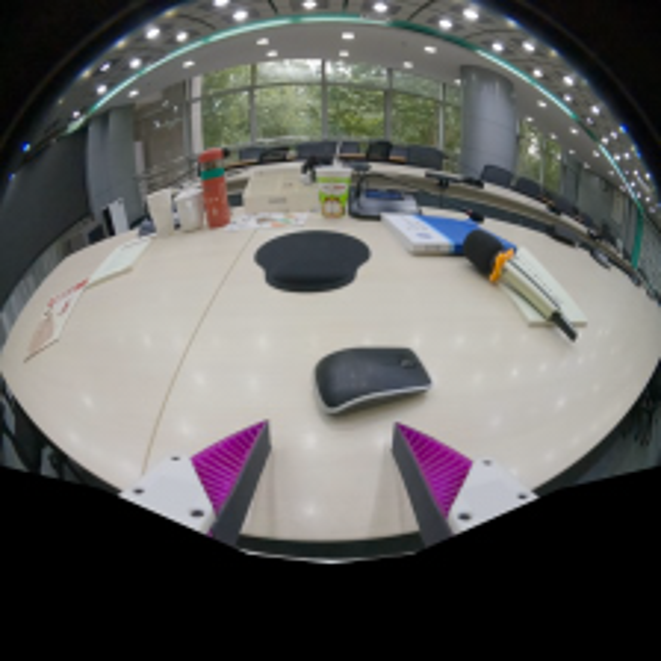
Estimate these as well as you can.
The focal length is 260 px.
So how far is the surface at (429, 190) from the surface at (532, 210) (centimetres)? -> 108.8 cm
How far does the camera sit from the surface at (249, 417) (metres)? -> 0.212 m
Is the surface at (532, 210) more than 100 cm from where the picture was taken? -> yes
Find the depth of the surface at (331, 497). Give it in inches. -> 6.3 in
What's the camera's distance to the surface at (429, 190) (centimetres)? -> 156.2 cm
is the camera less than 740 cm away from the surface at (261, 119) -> yes
